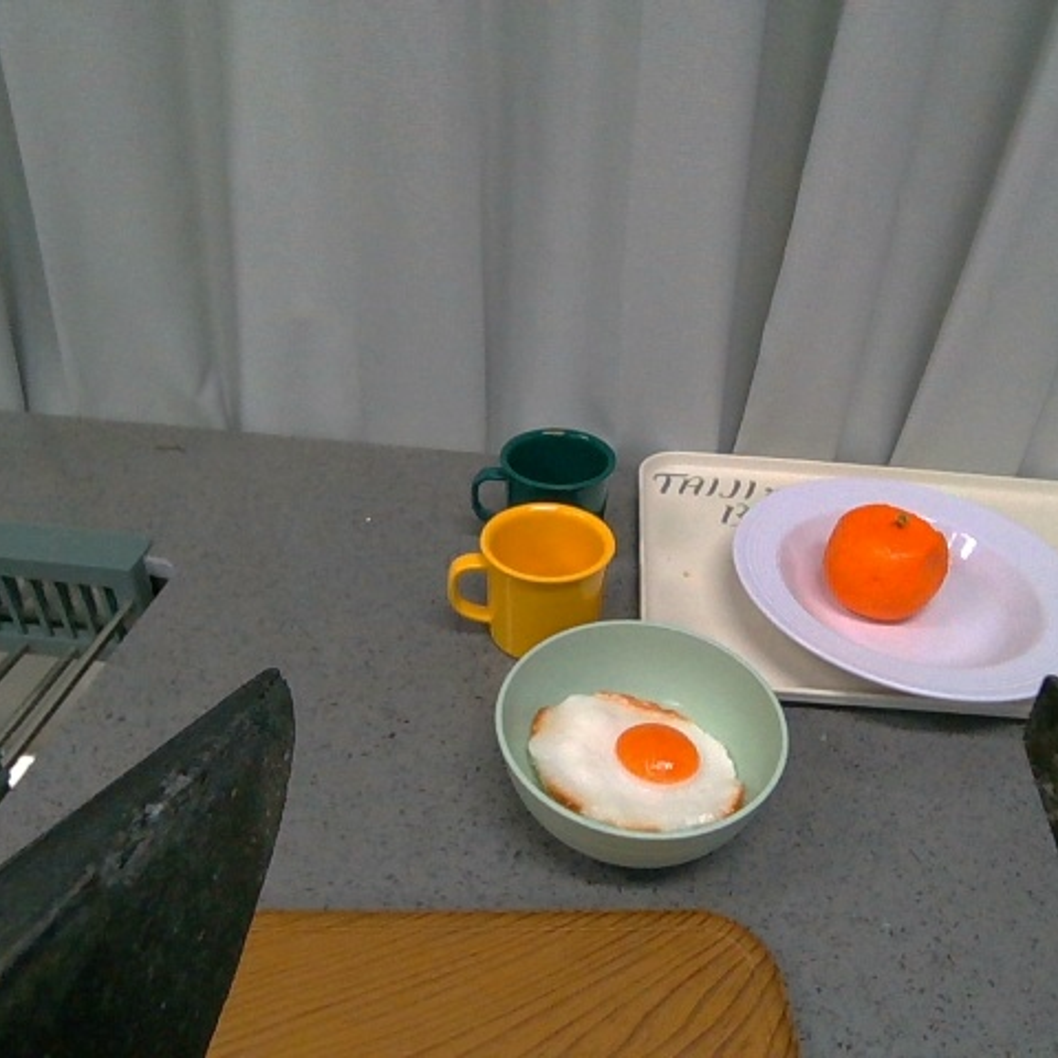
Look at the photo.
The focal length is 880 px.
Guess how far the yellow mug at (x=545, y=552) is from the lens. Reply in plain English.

Around 54.1 cm.

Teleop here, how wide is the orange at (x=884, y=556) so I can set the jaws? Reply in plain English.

Looks like 7.3 cm.

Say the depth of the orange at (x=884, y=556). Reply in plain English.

53.2 cm.

